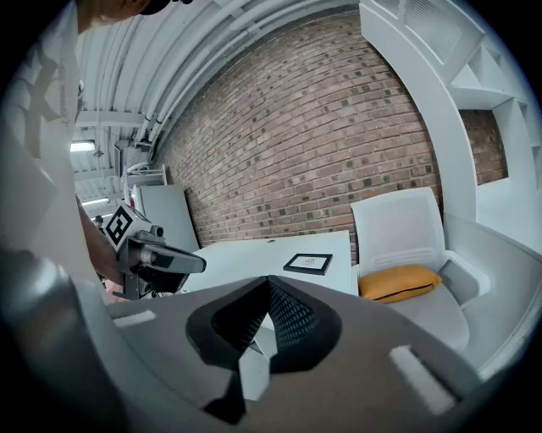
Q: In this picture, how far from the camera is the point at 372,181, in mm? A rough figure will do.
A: approximately 557 mm
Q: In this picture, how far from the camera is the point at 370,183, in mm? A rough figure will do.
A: approximately 563 mm
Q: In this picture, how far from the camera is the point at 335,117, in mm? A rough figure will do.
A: approximately 566 mm
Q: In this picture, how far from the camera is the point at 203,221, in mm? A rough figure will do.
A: approximately 1370 mm
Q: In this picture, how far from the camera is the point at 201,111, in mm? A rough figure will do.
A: approximately 1071 mm
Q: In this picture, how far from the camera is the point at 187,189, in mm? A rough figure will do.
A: approximately 1446 mm
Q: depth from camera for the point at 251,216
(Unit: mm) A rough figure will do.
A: approximately 997 mm
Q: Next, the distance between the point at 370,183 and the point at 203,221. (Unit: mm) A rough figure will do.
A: approximately 1542 mm
